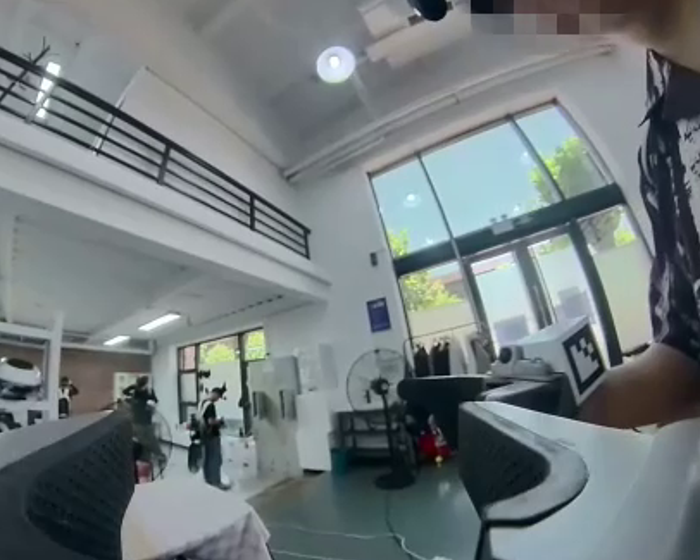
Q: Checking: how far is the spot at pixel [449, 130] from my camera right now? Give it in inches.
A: 157.7 in.
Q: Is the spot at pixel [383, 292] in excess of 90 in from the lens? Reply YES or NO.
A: YES.
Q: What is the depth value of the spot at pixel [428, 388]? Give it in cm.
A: 30.6 cm.
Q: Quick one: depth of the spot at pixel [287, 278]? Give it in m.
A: 3.310 m.
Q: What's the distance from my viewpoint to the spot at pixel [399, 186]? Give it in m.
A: 4.435 m.
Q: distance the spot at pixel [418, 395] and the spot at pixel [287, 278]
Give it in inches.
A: 123.2 in.
